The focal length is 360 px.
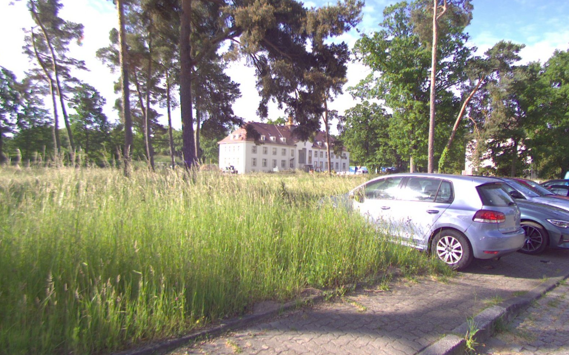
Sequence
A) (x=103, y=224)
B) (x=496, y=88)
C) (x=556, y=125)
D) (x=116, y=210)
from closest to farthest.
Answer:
(x=103, y=224), (x=116, y=210), (x=496, y=88), (x=556, y=125)

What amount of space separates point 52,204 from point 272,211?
2.55 meters

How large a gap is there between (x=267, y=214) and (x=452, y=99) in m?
60.9

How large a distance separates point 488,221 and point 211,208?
13.2 feet

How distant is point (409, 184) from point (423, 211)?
1.19 metres

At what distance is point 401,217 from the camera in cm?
566

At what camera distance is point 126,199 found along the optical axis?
4.11 metres

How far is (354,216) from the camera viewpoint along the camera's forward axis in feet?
15.4

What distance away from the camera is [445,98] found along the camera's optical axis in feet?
172

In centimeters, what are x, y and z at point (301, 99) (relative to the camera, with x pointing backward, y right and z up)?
(-1081, 50, 225)

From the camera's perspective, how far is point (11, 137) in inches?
3258

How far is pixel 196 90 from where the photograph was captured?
8.64 m

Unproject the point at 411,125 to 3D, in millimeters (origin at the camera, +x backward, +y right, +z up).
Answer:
(-53174, 19046, 7500)

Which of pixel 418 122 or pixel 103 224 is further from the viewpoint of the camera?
pixel 418 122

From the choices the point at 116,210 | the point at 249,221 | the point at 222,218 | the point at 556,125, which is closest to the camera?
the point at 116,210

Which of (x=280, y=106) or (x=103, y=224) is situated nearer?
(x=103, y=224)

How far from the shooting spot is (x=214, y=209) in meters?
4.15

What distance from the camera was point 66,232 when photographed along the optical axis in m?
3.40

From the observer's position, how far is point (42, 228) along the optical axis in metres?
3.39

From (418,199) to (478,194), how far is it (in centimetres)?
93

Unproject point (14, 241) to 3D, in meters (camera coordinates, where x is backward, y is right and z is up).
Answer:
(-3.70, -2.66, -0.61)

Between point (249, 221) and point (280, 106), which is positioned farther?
point (280, 106)

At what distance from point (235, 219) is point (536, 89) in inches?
2544
